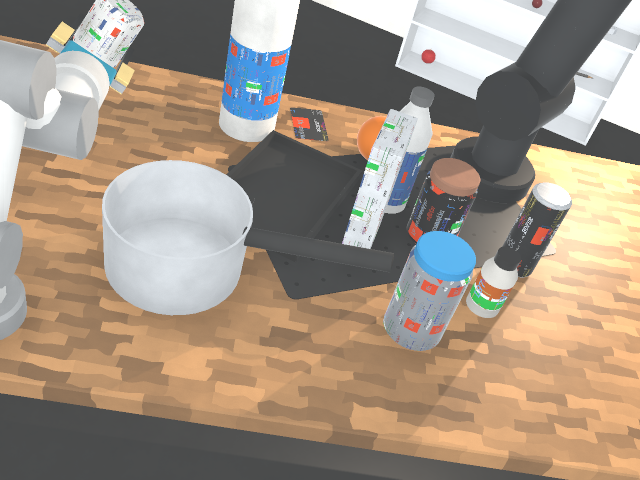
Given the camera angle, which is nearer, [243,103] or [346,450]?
[243,103]

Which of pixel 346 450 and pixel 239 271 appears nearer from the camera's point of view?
pixel 239 271

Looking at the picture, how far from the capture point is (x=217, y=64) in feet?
9.38

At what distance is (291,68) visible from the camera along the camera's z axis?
2.95 metres

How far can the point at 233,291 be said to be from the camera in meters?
0.87

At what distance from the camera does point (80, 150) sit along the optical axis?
2.454ft

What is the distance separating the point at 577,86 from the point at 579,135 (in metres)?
0.24

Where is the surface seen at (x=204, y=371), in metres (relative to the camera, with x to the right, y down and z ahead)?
(-0.126, 0.143, 0.780)

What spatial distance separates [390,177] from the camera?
849 millimetres

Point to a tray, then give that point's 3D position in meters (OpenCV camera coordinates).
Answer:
(292, 186), at (-0.040, -0.077, 1.035)

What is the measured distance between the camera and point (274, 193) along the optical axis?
101.5 centimetres

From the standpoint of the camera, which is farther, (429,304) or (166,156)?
(166,156)

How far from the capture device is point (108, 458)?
1579 millimetres

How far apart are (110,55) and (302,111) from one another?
13.46 inches

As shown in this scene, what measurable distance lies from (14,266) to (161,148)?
1.183 feet

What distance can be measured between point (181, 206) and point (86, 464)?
890mm

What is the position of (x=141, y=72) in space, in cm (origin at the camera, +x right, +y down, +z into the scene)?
(-29.3, -27.5, 117.6)

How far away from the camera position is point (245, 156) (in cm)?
104.1
